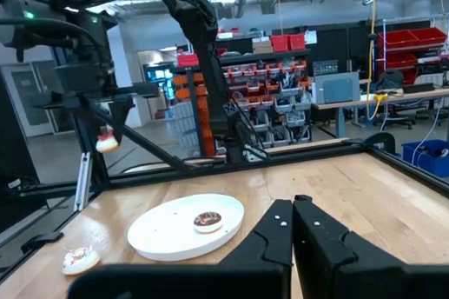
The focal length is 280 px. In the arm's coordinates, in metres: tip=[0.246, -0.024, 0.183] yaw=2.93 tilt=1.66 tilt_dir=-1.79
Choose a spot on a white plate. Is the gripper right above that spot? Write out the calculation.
White plate: at (164, 238)
Spot straight below the gripper: below the picture
Offset right in the picture ≈ -0.197 m
Offset up in the picture ≈ 0.308 m
Picture right, in the arm's axes = (cos(yaw), sin(yaw)) = (cos(2.93), sin(2.93)) = (-0.978, 0.210)
Picture up, in the arm's axes = (-sin(yaw), cos(yaw)) = (-0.210, -0.978)
Move = offset right × picture right + offset up × picture up = -0.197 × (-0.978, 0.210) + 0.308 × (-0.210, -0.978) = (0.128, -0.343) m
New position = tip + move = (0.246, -0.024) + (0.128, -0.343) = (0.374, -0.367) m
Distance to move = √(0.128² + (-0.343)²) = 0.366 m
Lined up (within 0.02 m)? 0.366 ≥ 0.02, so no
